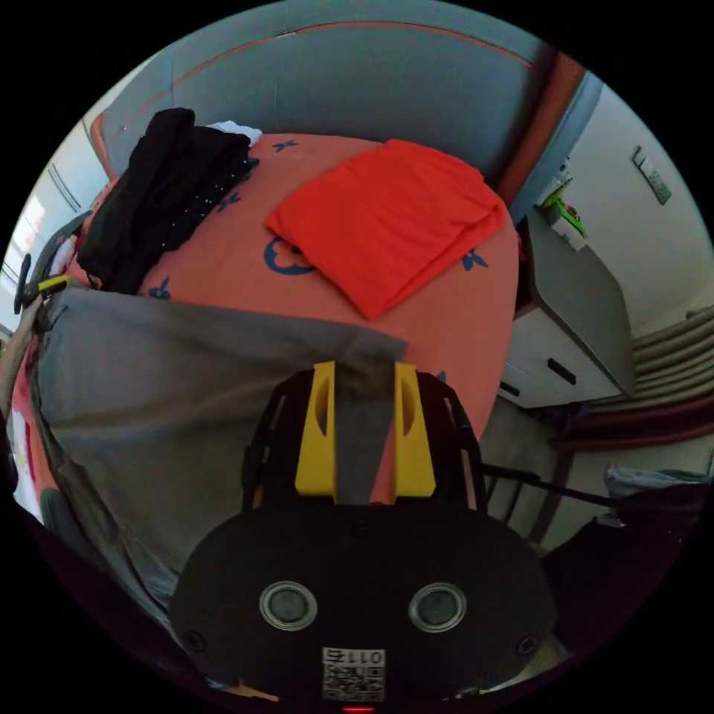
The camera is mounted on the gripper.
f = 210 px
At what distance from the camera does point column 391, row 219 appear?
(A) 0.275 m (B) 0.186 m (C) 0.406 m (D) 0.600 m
B
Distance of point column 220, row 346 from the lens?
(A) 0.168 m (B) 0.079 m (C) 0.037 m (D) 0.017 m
A
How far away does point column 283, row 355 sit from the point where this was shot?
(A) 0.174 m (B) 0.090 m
A
